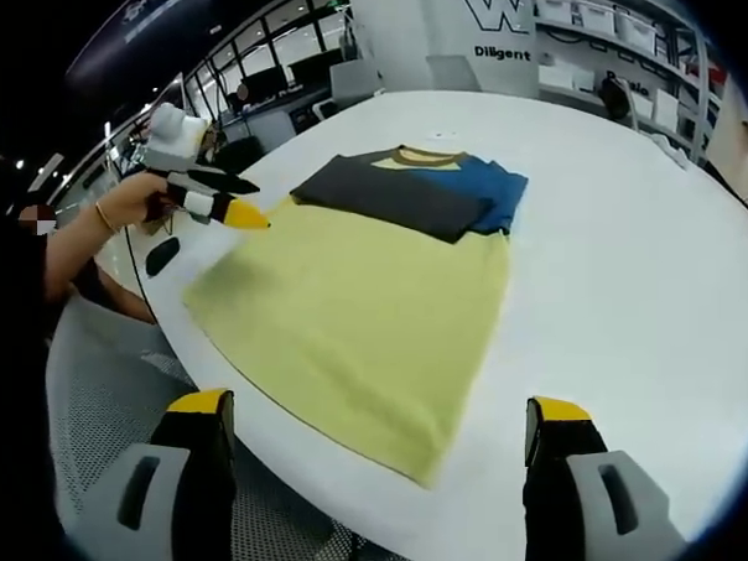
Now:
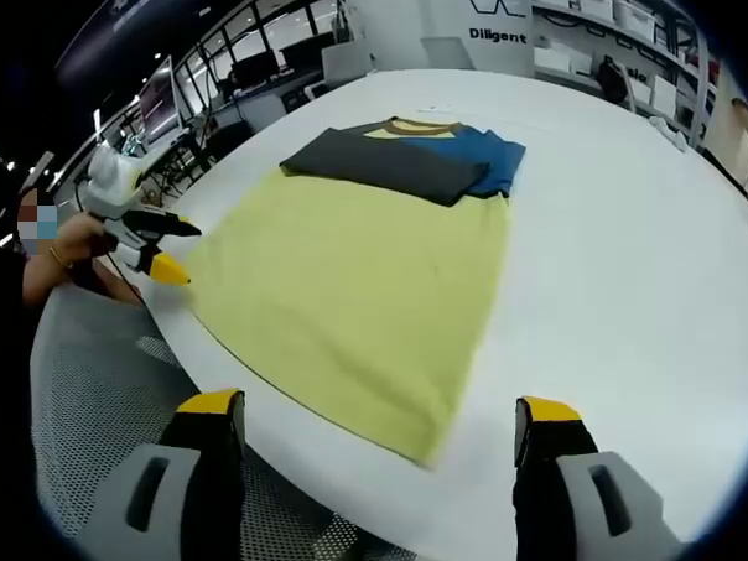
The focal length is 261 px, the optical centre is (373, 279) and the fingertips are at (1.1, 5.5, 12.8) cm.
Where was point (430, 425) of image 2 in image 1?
[428, 449]
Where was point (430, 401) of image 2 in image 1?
[429, 427]
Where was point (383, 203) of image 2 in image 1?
[389, 238]
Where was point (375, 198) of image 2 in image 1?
[382, 232]
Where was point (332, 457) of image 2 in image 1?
[335, 472]
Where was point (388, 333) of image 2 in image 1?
[391, 364]
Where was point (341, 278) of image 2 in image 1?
[348, 310]
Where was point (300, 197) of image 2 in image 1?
[309, 227]
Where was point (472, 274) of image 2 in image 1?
[472, 311]
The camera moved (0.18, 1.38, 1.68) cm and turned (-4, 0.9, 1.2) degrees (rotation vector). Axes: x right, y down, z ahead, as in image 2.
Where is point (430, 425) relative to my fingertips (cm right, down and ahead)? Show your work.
In image 1: (428, 449)
Lens distortion: too large to triangulate
Depth by eye ≈ 13.7 cm
Right of the camera ≈ 3.4 cm
Down from the camera ≈ 8.8 cm
Offset = (right, down, depth) - fingertips = (3.4, 8.8, 13.7) - (1.1, 5.5, 12.8) = (2.3, 3.3, 0.9) cm
Is that point where the fingertips would close? no
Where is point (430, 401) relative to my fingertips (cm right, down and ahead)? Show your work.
In image 1: (429, 427)
Lens distortion: too large to triangulate
Depth by eye ≈ 14.7 cm
Right of the camera ≈ 3.5 cm
Down from the camera ≈ 7.6 cm
Offset = (right, down, depth) - fingertips = (3.5, 7.6, 14.7) - (1.1, 5.5, 12.8) = (2.4, 2.1, 1.9) cm
Is that point where the fingertips would close? no
